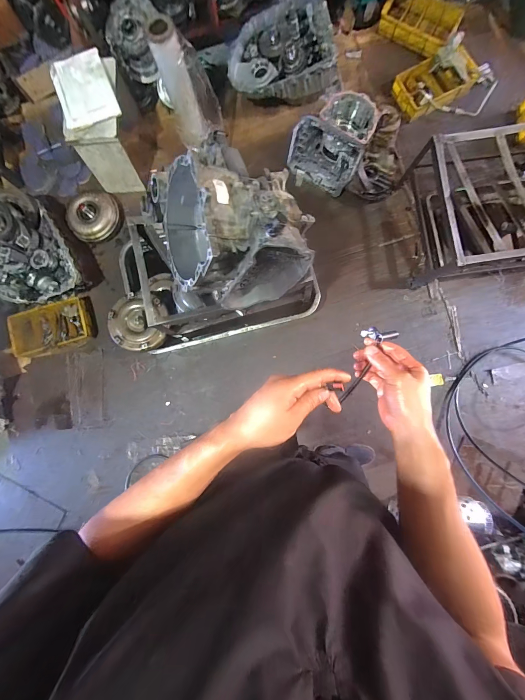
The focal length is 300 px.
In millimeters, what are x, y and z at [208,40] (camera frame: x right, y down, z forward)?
(-267, -1544, 1513)

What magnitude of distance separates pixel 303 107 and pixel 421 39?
668 millimetres

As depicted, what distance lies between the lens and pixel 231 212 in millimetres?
765

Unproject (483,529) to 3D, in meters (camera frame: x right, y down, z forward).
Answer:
(0.818, 0.663, 1.121)

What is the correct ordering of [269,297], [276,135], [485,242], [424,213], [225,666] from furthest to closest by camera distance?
[276,135], [424,213], [485,242], [269,297], [225,666]

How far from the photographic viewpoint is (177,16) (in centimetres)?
144.1

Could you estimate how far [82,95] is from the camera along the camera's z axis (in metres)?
1.220

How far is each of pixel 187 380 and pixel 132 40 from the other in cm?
153.7

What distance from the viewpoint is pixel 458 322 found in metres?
1.319

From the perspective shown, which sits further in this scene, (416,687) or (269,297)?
(269,297)

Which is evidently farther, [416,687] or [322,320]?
[322,320]

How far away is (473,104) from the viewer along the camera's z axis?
1507 millimetres

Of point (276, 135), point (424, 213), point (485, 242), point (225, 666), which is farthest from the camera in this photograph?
point (276, 135)

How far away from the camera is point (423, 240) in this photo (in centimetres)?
136.3

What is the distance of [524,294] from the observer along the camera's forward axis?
1.279 meters

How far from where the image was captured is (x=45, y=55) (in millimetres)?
1567

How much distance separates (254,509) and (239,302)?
2.613ft

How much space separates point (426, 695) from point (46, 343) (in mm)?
1711

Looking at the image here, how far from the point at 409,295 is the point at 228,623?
140.7 cm

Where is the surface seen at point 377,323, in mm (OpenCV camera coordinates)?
(523, -121, 1382)

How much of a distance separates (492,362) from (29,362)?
7.004ft

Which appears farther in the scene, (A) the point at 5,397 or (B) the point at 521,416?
(A) the point at 5,397

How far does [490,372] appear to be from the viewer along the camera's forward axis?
128.1cm
